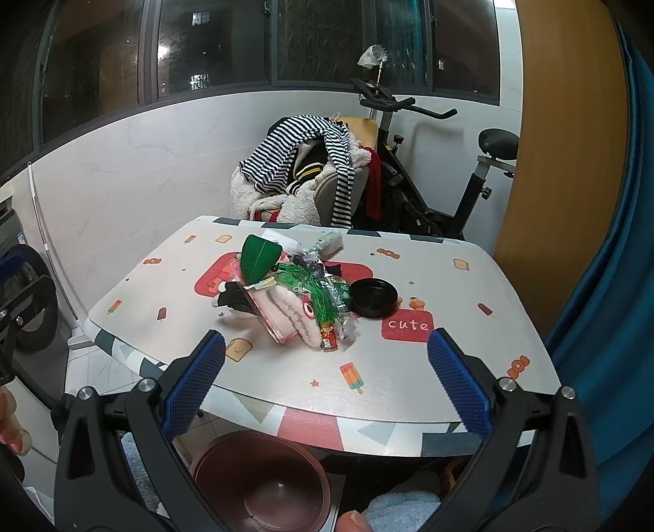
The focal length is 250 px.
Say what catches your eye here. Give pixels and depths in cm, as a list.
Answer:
- table [402, 372]: 33.1 cm

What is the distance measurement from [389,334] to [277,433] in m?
0.23

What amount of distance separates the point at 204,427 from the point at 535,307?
1114 mm

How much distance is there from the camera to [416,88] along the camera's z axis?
129.7cm

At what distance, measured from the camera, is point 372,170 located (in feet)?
3.32

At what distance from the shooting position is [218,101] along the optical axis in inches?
38.18

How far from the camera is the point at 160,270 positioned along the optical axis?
0.55 meters

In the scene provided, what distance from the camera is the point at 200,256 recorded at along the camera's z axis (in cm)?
60.8

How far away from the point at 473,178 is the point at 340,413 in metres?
0.98

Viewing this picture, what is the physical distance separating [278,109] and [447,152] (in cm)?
94.4

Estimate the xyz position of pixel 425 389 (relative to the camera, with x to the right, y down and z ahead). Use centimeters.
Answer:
(13.7, 17.7, 30.2)

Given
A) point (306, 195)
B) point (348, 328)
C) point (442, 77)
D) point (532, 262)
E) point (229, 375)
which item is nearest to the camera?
point (229, 375)

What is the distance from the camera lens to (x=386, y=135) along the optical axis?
1170 mm

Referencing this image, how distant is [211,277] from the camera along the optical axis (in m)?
0.53

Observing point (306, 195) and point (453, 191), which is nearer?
point (306, 195)

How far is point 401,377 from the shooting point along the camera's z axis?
32.3 cm

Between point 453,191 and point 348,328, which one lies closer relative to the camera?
point 348,328

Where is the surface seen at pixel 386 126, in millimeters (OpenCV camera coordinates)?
(301, -696, 1133)
